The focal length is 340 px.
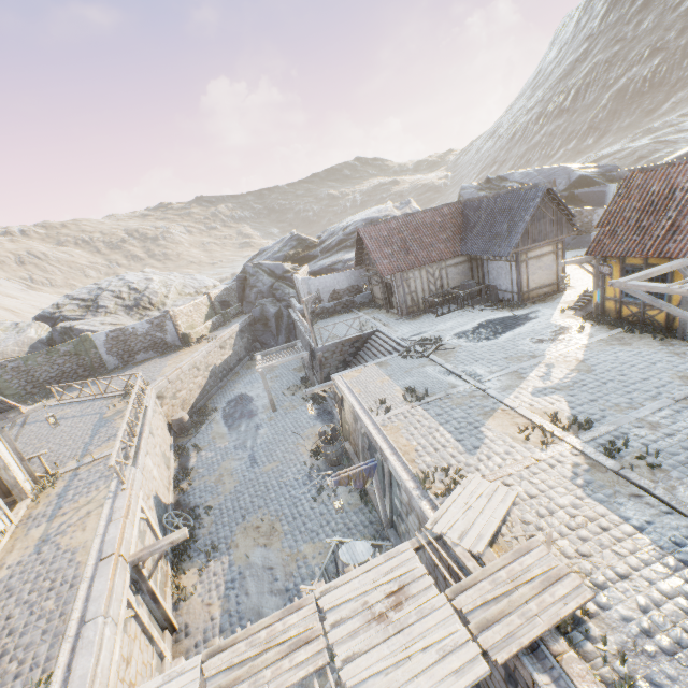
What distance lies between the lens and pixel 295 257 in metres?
40.8

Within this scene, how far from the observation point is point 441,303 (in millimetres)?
20328

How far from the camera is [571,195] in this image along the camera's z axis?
30984mm

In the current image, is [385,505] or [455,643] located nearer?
[455,643]

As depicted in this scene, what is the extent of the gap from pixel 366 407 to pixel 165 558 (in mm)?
8842

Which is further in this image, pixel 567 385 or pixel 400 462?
pixel 567 385

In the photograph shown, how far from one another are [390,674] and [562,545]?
3.91 m

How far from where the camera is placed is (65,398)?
22844mm

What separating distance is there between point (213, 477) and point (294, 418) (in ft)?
17.3

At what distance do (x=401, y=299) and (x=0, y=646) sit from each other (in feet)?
66.6

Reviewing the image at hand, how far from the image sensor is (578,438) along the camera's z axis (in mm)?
9000

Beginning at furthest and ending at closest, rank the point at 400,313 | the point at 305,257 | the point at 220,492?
the point at 305,257, the point at 400,313, the point at 220,492

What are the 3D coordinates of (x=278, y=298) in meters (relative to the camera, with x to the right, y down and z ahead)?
(-6.37, -4.47, 33.69)

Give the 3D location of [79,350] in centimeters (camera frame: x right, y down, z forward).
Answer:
(-1984, 52, 2575)

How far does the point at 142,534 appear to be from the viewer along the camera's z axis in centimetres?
1099

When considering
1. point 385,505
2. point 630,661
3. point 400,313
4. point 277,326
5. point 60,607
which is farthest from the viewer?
point 277,326

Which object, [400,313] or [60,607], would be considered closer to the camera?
[60,607]

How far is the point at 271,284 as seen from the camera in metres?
34.6

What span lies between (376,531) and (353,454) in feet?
12.7

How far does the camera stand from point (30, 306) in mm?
58031

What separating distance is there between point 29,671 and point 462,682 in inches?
321

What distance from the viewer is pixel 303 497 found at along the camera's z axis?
1395 centimetres

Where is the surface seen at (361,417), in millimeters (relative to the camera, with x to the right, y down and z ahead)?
(628, 2609, 12188)
